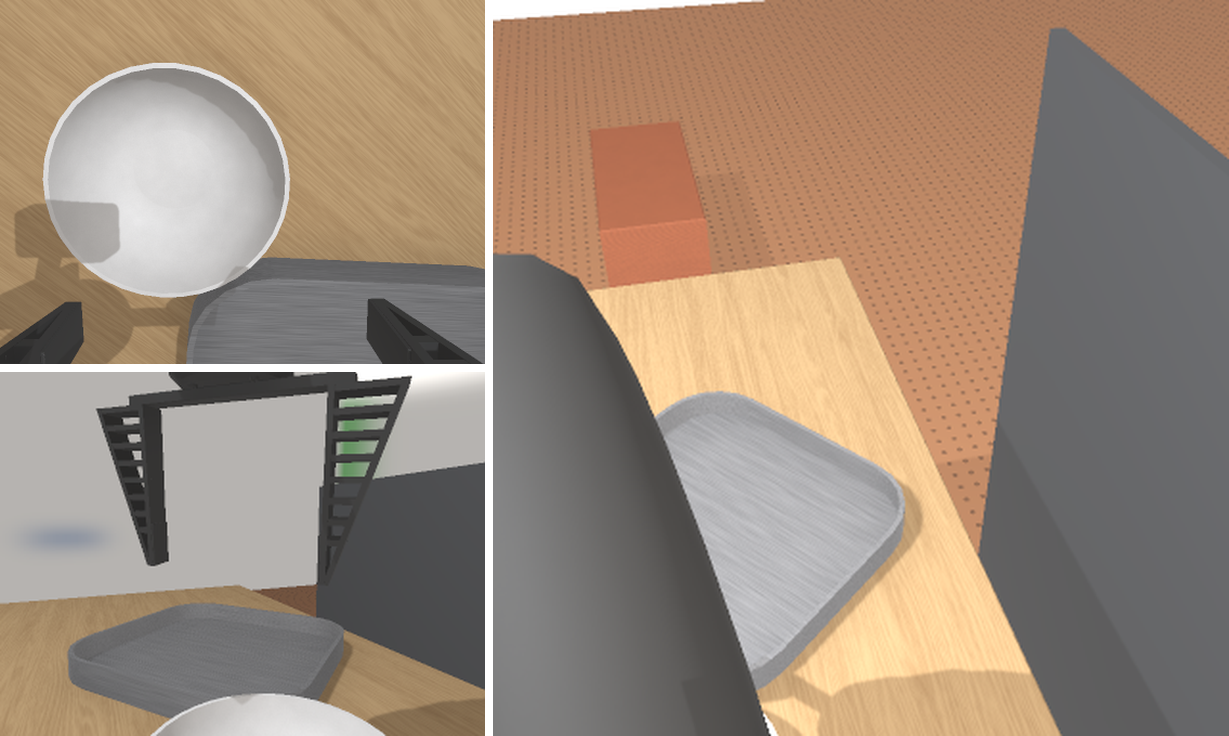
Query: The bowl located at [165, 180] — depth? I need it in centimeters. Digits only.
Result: 26.1
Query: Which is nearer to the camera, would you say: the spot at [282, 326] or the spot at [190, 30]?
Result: spot at [190, 30]
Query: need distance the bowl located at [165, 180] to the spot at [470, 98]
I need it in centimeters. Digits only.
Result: 23.6
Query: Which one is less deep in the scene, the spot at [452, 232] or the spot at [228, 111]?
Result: spot at [228, 111]
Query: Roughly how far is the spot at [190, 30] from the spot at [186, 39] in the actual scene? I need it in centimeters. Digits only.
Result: 0.7
